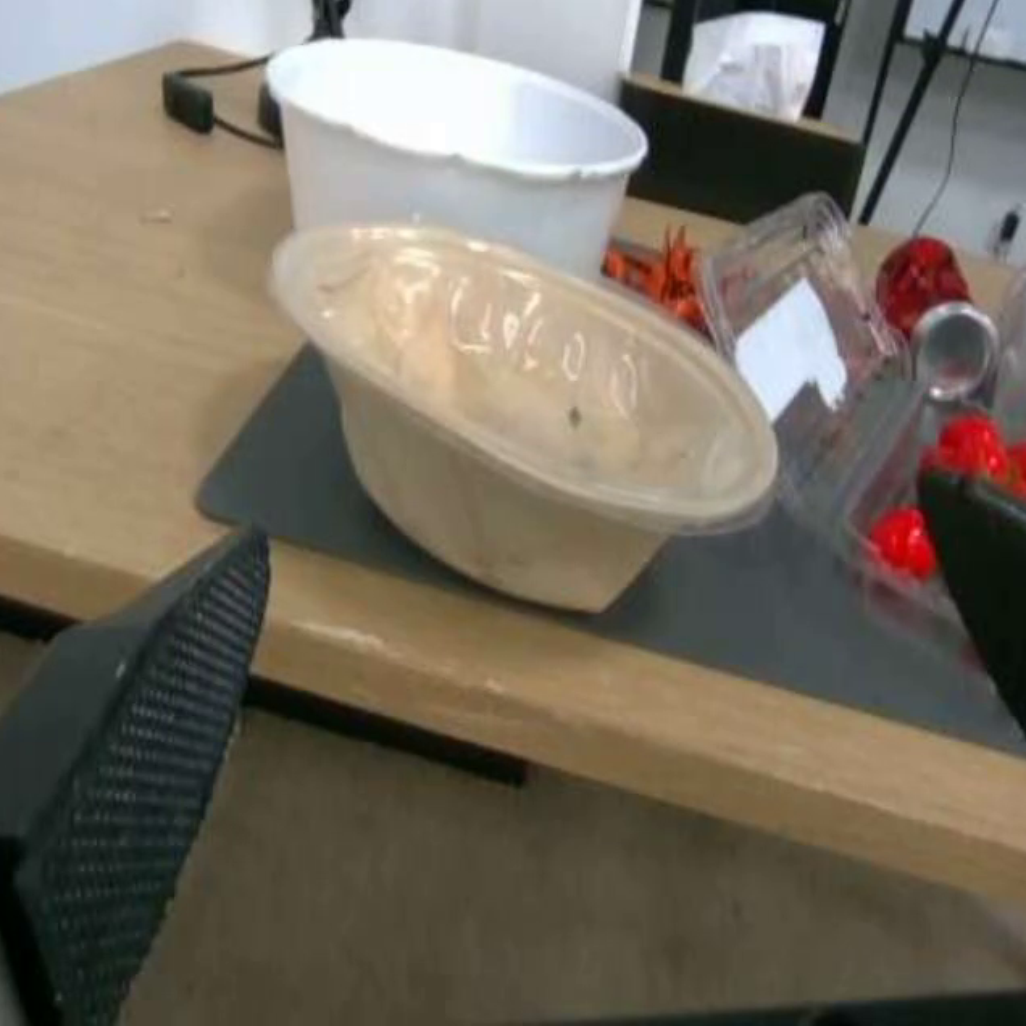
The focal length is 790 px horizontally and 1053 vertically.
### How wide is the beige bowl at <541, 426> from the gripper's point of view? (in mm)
Side to side, the width of the beige bowl at <541, 426> is about 143 millimetres.

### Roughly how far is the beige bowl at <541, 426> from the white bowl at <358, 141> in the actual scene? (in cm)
The real-world distance between the beige bowl at <541, 426> and the white bowl at <358, 141> is approximately 13.5 centimetres.

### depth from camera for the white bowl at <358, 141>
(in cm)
The white bowl at <358, 141> has a depth from the camera of 36.3 centimetres.

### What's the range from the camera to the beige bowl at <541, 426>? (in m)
The camera sees the beige bowl at <541, 426> at a depth of 0.332 metres.

